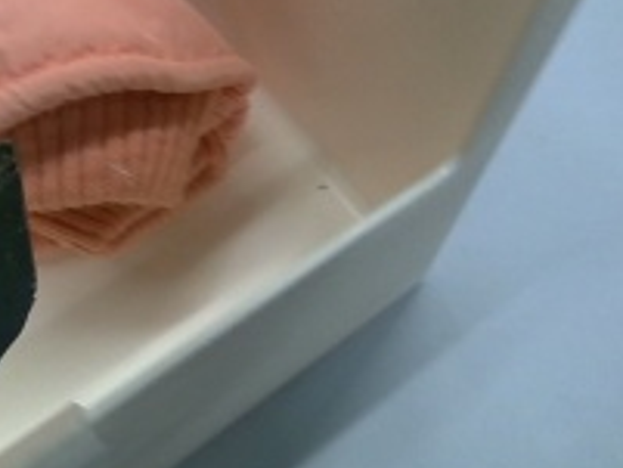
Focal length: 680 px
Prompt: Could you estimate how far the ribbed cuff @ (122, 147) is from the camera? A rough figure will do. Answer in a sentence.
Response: That's 161 millimeters.

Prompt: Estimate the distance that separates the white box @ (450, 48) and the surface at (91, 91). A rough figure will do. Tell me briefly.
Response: Roughly 85 millimeters.

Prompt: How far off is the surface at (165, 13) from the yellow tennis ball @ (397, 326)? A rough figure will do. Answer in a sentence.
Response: I can't spot any yellow tennis ball.

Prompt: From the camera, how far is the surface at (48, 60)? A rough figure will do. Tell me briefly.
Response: Maybe 147 millimeters.

